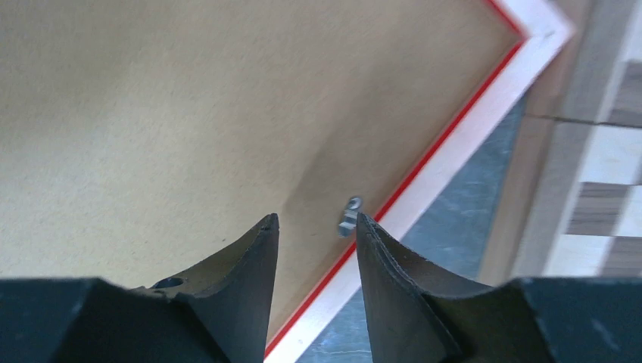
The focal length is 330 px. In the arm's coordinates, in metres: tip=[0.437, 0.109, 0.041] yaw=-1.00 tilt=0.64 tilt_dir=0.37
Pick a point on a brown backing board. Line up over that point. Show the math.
Brown backing board: at (192, 107)
Going straight down, the gripper lands at: (311, 204)
Error right in the image ≈ -0.054 m
Error up in the image ≈ 0.050 m
Image right, in the arm's axes = (cos(yaw), sin(yaw)) = (cos(-1.00), sin(-1.00)) = (0.540, -0.841)
Image up, in the arm's axes = (-sin(yaw), cos(yaw)) = (0.841, 0.540)
Move = error right × image right + error up × image up = -0.054 × (0.540, -0.841) + 0.050 × (0.841, 0.540) = (0.013, 0.072) m
New position = tip + move = (0.437, 0.109) + (0.013, 0.072) = (0.450, 0.181) m
Length of the move = √(0.013² + 0.072²) = 0.073 m
Lined up already (within 0.02 m)? 0.073 ≥ 0.02, so no
